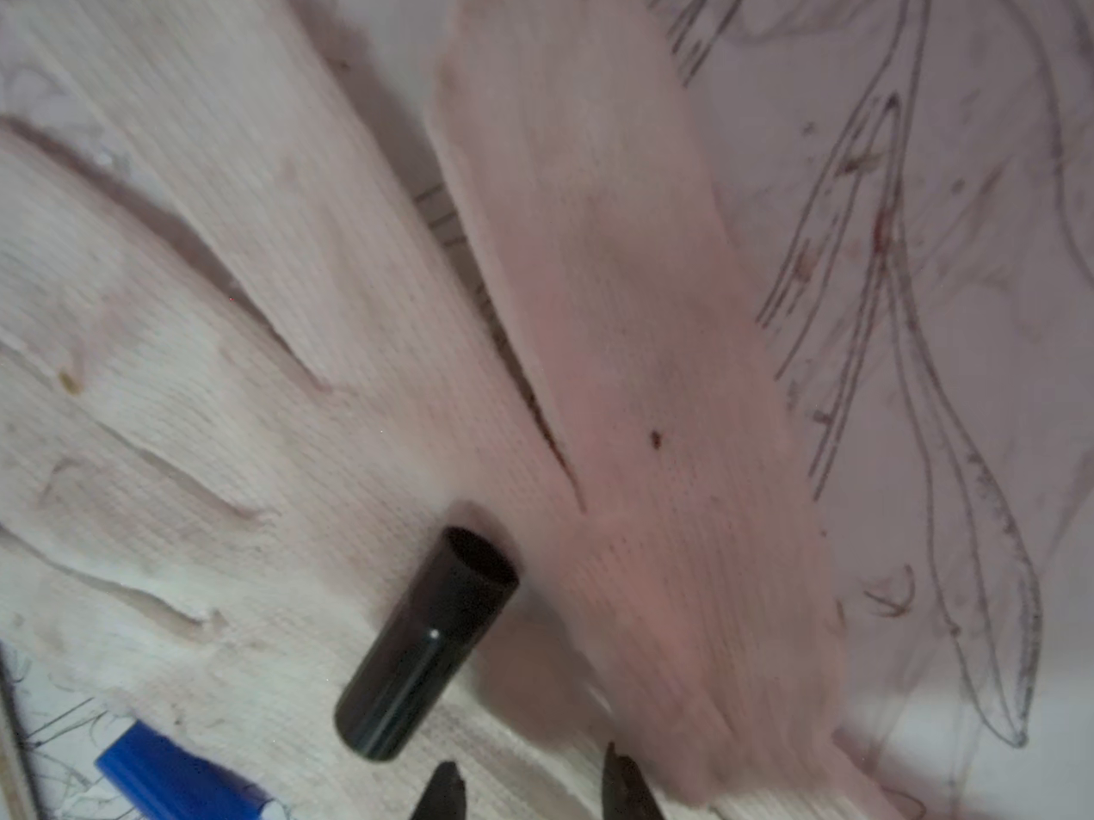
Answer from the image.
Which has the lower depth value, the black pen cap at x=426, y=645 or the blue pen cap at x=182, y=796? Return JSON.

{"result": "black pen cap"}

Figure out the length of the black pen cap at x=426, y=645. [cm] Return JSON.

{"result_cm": 3.9}

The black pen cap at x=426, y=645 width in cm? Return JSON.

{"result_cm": 1.3}

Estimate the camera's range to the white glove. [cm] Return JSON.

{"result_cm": 9.9}

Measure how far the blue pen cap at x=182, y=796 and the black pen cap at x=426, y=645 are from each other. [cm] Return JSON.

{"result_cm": 7.9}

